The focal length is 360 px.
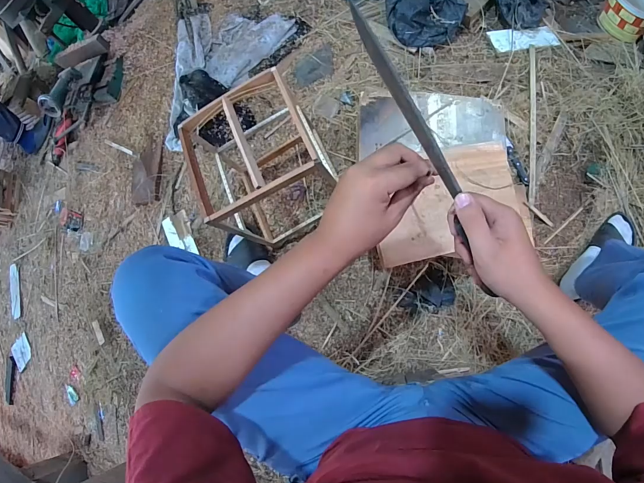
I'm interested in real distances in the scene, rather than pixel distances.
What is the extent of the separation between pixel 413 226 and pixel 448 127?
0.23 metres

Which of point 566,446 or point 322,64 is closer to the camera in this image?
point 566,446

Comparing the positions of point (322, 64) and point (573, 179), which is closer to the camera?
point (573, 179)

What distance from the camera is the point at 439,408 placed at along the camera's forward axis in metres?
0.43

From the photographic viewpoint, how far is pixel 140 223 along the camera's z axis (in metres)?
1.03

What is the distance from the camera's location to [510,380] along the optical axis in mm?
426

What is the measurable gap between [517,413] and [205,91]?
103.3 cm

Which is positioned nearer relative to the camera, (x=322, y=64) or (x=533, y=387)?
(x=533, y=387)

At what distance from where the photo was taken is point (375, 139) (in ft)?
2.22

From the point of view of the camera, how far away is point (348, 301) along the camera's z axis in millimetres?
852

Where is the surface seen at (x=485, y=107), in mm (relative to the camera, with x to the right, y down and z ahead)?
(336, -287, 670)

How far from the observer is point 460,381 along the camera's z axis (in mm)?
476

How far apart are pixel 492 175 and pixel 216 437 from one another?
2.047 ft

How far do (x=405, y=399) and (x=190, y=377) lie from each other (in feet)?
0.97

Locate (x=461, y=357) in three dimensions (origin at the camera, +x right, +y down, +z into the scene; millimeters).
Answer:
(322, 284, 790)

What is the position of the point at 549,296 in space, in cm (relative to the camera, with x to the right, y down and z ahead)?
(21.5, 5.6, 29.4)

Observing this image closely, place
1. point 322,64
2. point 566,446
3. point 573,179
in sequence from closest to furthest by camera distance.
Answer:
point 566,446
point 573,179
point 322,64

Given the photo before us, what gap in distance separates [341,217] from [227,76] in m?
0.83

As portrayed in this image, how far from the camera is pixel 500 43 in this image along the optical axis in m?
0.83

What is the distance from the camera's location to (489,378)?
457 mm

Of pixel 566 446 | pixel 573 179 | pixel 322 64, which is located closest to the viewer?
pixel 566 446

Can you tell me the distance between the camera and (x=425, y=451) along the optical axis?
0.29m

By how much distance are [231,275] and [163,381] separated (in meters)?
0.26
